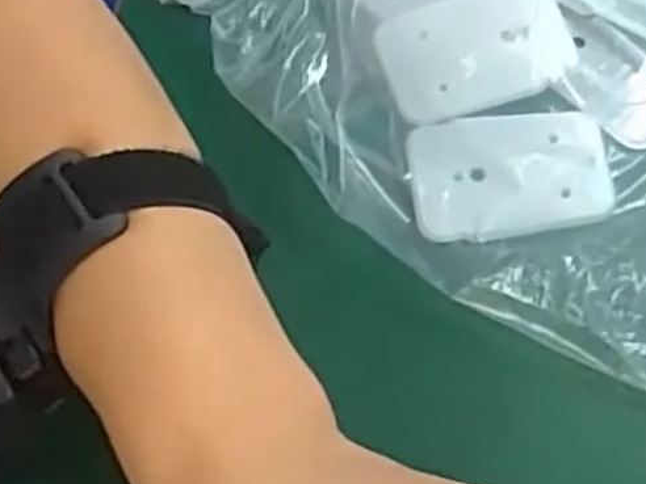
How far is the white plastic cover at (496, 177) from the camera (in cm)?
31.5
